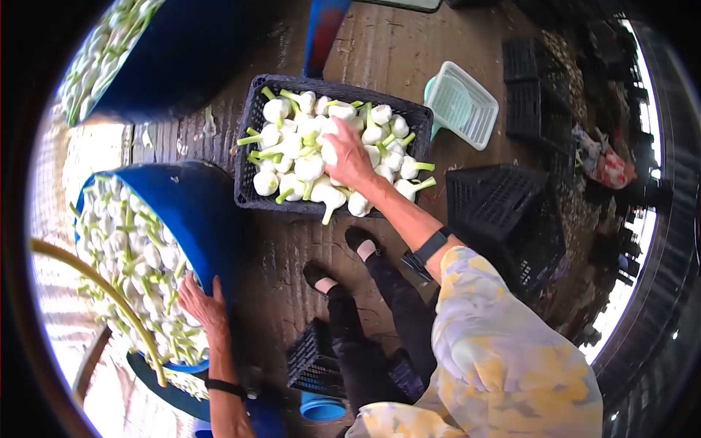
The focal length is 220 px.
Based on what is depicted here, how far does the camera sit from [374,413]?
7.02 inches

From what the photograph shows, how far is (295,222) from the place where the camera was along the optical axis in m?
0.81

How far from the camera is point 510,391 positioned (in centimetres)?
10.2

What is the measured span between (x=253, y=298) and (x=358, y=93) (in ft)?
2.87

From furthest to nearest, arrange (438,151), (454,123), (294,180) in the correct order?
(438,151) > (454,123) > (294,180)

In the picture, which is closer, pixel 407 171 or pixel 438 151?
pixel 407 171

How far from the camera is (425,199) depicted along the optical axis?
93.4 centimetres

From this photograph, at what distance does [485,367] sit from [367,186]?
1.025 ft

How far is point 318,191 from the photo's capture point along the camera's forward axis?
48.5cm

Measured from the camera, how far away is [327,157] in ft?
1.29

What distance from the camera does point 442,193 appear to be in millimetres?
958

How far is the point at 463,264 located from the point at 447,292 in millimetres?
43

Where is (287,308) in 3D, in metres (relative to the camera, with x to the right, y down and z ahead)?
(-0.373, 0.363, 0.901)

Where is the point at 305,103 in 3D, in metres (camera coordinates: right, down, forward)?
(-0.152, -0.282, 0.442)

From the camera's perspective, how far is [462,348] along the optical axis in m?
0.14

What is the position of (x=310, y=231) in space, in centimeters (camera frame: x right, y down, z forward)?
(-23.3, 2.0, 83.7)

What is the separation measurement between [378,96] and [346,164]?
0.22 meters

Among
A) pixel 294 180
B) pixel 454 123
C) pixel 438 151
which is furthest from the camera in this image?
pixel 438 151

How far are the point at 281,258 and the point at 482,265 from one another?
0.74 meters

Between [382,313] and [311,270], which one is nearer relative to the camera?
[311,270]

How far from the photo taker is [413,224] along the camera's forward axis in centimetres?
34.3

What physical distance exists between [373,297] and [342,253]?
0.28 m
